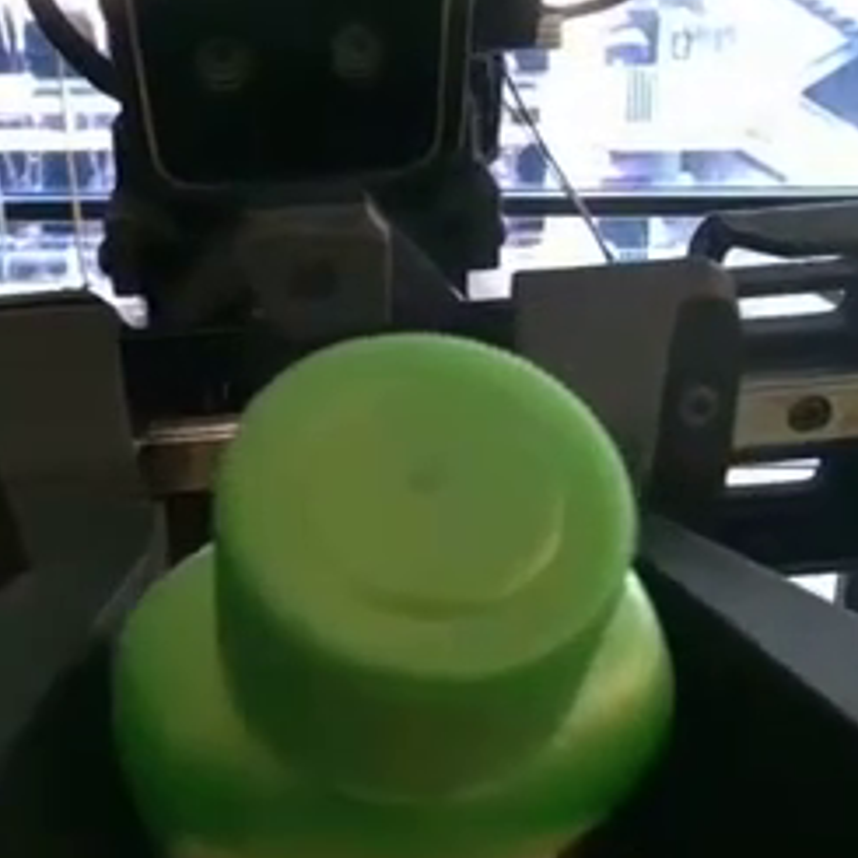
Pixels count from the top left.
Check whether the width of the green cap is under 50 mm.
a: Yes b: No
a

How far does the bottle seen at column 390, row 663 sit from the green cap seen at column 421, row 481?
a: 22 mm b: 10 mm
b

